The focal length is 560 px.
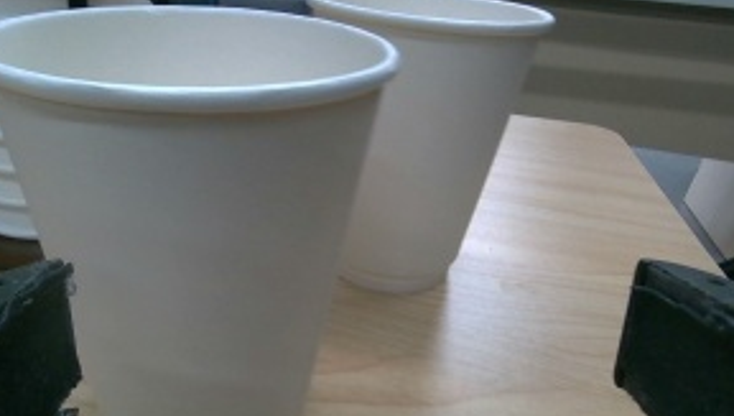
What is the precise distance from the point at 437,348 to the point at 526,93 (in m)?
1.478

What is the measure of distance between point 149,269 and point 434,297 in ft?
0.507

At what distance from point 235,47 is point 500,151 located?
0.954 feet

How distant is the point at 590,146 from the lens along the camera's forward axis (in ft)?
1.462

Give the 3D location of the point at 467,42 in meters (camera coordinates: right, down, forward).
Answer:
(0.030, -0.051, 0.179)

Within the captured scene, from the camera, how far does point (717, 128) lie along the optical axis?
1.556 meters

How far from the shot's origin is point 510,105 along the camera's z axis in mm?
209

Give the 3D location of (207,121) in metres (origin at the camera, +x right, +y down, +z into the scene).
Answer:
(-0.025, -0.014, 0.087)

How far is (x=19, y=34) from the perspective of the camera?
12.0 cm

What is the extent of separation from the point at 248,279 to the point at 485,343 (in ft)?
0.428

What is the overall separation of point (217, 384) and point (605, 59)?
159.1 cm

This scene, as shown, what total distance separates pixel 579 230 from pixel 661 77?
140.5 centimetres

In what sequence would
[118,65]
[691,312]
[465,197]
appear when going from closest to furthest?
1. [691,312]
2. [118,65]
3. [465,197]

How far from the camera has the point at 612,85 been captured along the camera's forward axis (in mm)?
1546

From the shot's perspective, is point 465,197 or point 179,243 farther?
point 465,197

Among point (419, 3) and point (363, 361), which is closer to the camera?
point (363, 361)

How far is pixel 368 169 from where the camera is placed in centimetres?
20.8

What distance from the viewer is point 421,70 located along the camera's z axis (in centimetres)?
18.3

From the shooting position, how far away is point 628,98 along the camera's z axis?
155.3 centimetres

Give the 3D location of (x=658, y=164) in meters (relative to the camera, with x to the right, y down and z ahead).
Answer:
(1.188, -0.172, 2.451)

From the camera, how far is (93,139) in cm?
8.7

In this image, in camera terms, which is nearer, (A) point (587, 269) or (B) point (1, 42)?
(B) point (1, 42)

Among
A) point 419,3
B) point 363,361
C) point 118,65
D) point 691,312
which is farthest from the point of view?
point 419,3
